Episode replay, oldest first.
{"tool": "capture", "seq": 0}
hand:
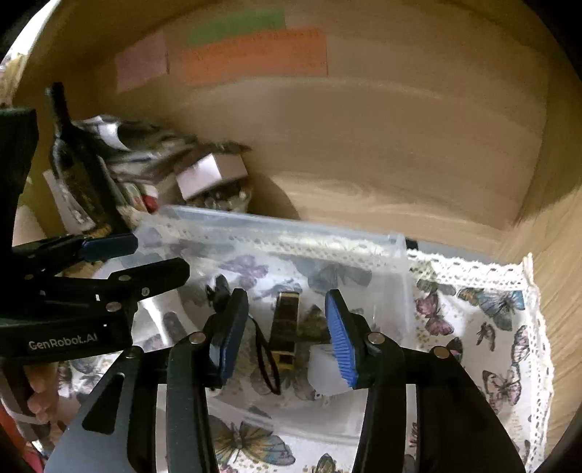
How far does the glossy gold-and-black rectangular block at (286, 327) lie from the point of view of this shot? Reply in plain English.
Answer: The scene depth at the glossy gold-and-black rectangular block at (286, 327) is 18.4 cm.
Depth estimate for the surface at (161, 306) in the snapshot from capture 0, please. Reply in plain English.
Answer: The surface at (161, 306) in the snapshot from capture 0 sits 17.6 cm from the camera.
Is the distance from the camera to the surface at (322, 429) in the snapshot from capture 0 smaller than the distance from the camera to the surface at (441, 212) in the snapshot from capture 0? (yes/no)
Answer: yes
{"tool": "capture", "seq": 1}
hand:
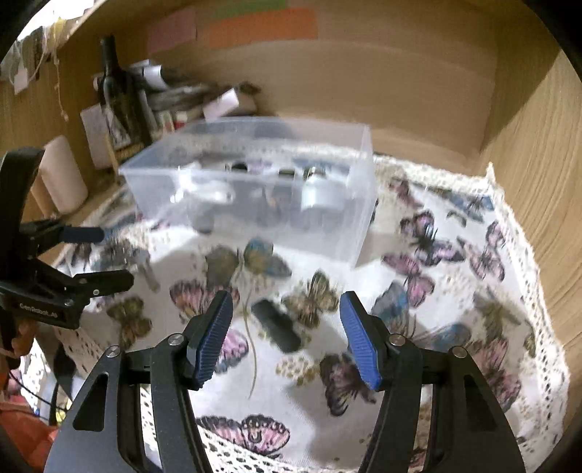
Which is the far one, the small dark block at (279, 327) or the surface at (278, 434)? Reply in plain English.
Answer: Out of the small dark block at (279, 327) and the surface at (278, 434), the one further from the camera is the small dark block at (279, 327).
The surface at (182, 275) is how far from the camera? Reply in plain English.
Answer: Looking through the camera, the surface at (182, 275) is about 18.3 cm away.
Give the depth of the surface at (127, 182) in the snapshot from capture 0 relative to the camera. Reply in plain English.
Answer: The camera is separated from the surface at (127, 182) in the snapshot from capture 0 by 24.5 cm.
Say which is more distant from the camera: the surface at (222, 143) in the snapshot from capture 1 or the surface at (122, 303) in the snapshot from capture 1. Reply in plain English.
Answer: Of the surface at (222, 143) in the snapshot from capture 1 and the surface at (122, 303) in the snapshot from capture 1, the one farther from the camera is the surface at (222, 143) in the snapshot from capture 1.
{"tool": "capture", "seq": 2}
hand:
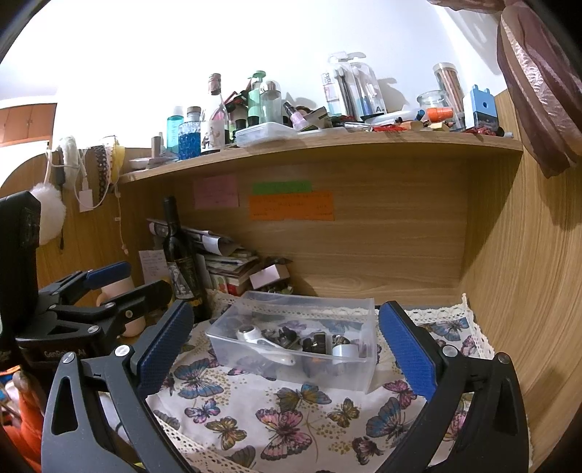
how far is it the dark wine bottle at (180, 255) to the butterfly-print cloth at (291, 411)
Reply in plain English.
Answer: Measured in 3D, the distance from the dark wine bottle at (180, 255) to the butterfly-print cloth at (291, 411) is 35.6 cm.
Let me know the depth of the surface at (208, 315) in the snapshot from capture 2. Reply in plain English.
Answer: In camera coordinates, the surface at (208, 315) in the snapshot from capture 2 has a depth of 48.6 cm.
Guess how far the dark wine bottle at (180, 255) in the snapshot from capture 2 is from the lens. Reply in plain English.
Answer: The camera is separated from the dark wine bottle at (180, 255) in the snapshot from capture 2 by 42.9 cm.
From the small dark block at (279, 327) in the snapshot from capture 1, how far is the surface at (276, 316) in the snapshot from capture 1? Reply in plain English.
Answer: The segment joining the small dark block at (279, 327) in the snapshot from capture 1 and the surface at (276, 316) in the snapshot from capture 1 has a length of 0.9 cm.
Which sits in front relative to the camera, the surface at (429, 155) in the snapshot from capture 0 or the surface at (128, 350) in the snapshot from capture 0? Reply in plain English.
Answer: Of the surface at (429, 155) in the snapshot from capture 0 and the surface at (128, 350) in the snapshot from capture 0, nearest the camera position is the surface at (128, 350) in the snapshot from capture 0.
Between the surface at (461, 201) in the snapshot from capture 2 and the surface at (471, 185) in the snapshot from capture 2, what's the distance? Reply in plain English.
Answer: Taking depth into account, the surface at (461, 201) in the snapshot from capture 2 and the surface at (471, 185) in the snapshot from capture 2 are 4.2 cm apart.
